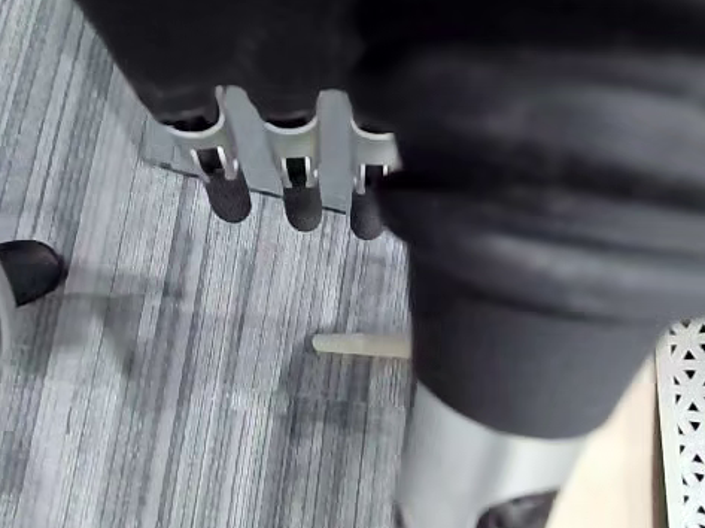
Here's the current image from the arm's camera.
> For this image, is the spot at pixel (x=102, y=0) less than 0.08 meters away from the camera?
yes
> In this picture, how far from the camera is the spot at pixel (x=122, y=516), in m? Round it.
0.49 meters
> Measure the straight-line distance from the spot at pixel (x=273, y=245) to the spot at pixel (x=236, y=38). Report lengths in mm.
553 millimeters
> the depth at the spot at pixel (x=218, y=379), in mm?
554 millimeters
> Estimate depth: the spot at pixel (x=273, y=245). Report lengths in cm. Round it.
61 centimeters
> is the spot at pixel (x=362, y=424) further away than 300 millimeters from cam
yes
